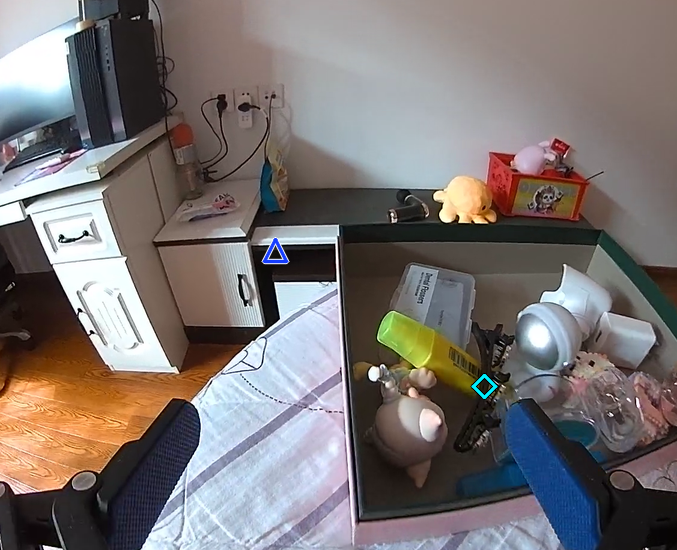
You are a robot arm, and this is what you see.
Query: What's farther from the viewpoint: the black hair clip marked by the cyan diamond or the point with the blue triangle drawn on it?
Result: point with the blue triangle drawn on it
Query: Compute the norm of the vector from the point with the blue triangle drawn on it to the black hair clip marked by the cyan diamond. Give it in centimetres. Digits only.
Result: 88.9
